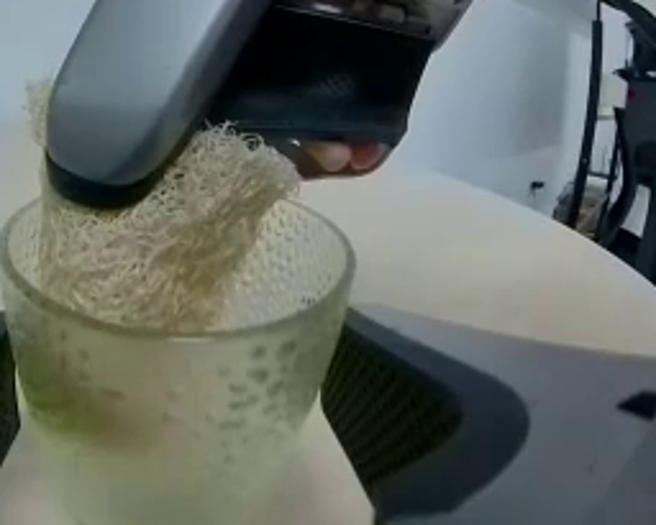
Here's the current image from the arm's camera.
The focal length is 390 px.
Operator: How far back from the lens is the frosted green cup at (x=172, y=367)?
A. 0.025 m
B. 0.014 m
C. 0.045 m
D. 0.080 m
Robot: C. 0.045 m
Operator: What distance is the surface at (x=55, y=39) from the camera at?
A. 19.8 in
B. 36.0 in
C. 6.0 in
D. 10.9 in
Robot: A. 19.8 in
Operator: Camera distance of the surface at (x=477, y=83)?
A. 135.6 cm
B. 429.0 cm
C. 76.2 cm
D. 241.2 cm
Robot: A. 135.6 cm
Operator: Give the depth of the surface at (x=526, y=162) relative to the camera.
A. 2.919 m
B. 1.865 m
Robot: B. 1.865 m
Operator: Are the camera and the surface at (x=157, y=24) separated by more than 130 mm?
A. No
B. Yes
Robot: A. No
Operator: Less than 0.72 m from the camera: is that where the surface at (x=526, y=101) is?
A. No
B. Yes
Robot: A. No
